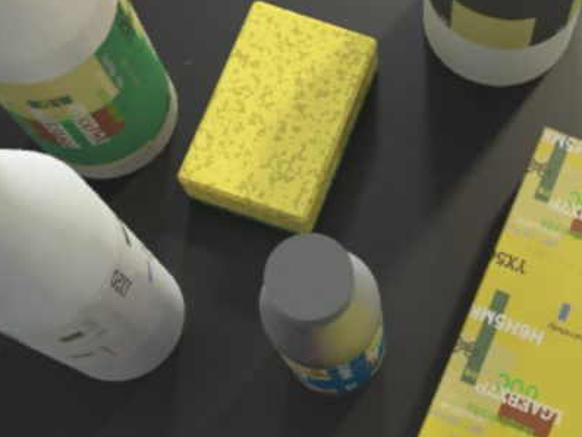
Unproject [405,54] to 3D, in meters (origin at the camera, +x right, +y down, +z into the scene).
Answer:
(0.057, -0.082, 0.520)

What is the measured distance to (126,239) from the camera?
0.40m

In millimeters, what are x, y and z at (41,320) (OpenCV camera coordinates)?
(-83, 35, 364)

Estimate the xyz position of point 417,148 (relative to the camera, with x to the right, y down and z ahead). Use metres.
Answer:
(0.061, -0.034, 0.505)

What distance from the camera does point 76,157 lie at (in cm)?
49.1

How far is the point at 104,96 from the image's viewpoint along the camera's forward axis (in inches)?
17.48

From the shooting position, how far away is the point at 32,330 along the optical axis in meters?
0.37

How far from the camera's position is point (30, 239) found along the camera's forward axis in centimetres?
33.5

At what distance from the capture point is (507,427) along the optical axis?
41.1 centimetres

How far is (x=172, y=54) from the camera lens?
0.53 m

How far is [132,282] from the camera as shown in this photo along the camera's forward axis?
40.6cm

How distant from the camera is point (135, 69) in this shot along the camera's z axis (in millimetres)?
454
